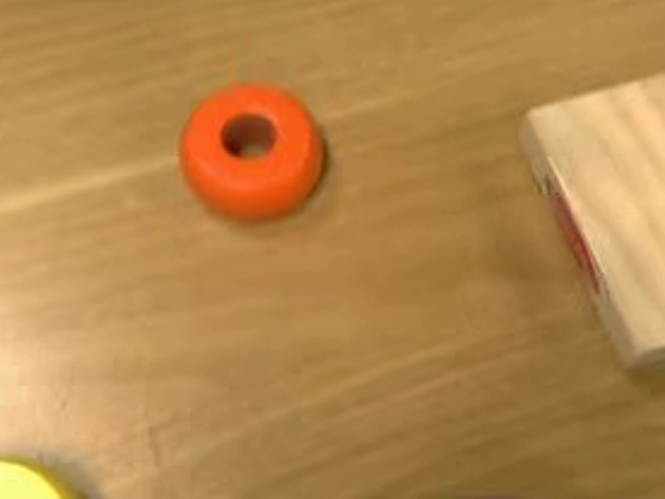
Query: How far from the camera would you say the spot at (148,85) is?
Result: That's 31.7 cm.
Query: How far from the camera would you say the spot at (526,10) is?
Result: That's 33.6 cm.
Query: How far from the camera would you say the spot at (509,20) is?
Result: That's 33.4 cm.
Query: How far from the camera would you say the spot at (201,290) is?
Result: That's 28.4 cm.
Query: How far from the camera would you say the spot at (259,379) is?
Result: That's 27.2 cm.
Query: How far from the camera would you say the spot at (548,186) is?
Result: That's 29.3 cm.
